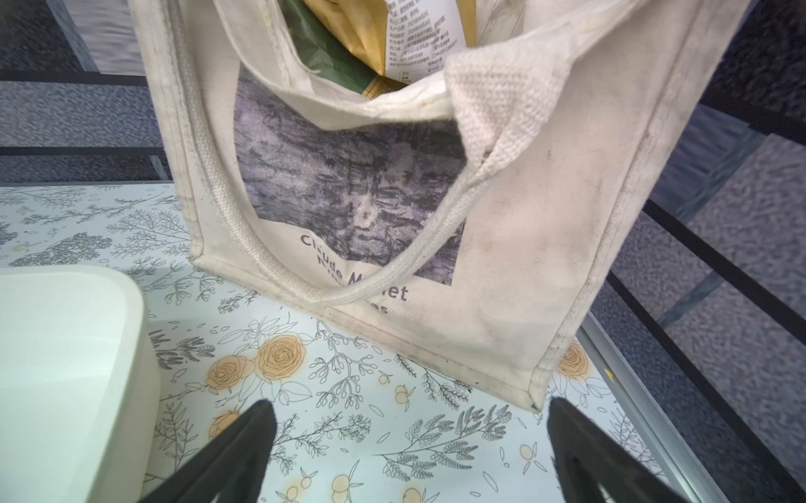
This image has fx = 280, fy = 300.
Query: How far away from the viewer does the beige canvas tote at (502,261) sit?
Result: That's 19.5 cm.
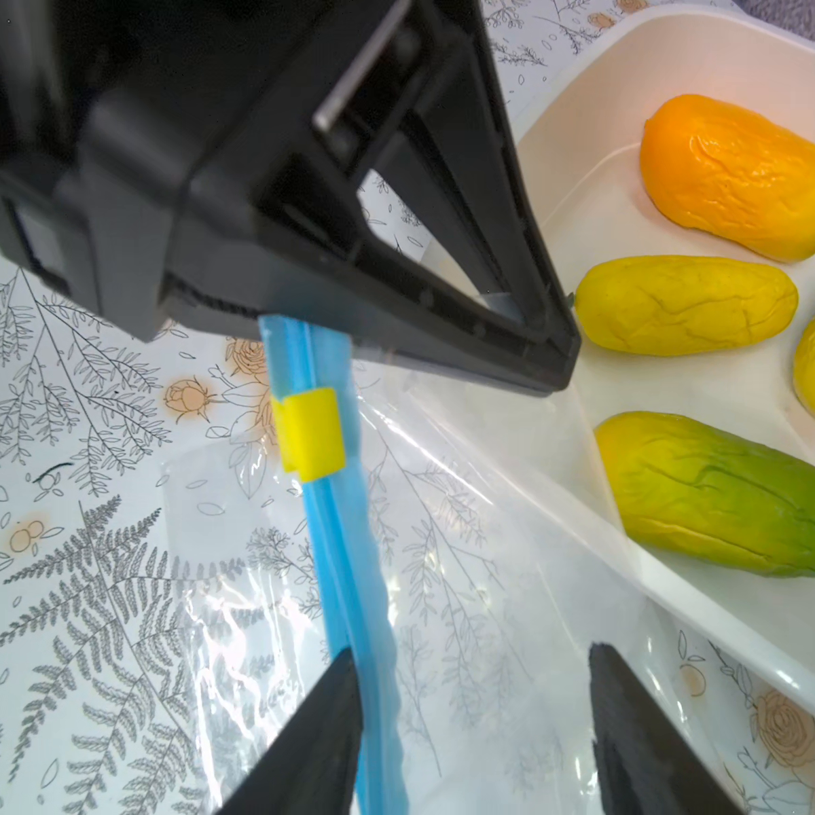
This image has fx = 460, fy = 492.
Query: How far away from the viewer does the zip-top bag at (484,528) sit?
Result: That's 21.4 cm.
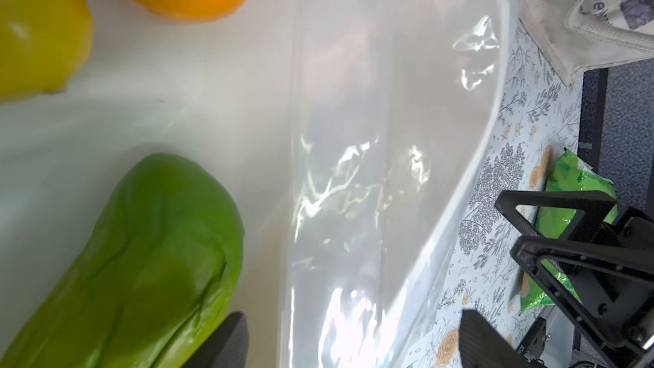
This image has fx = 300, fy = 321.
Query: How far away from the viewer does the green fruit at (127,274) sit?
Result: That's 9.0 cm.
